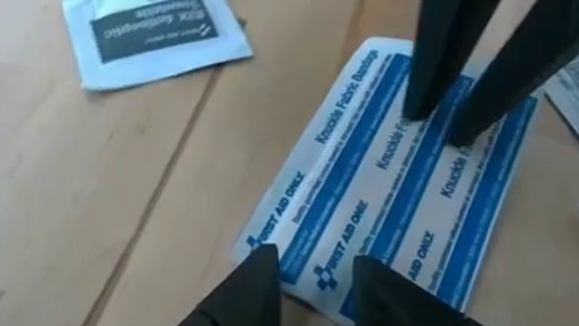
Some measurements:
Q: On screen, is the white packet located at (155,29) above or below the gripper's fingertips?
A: above
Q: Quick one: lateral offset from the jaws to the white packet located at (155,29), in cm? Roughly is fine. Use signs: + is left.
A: 5
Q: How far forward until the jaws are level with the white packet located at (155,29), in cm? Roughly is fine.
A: 6
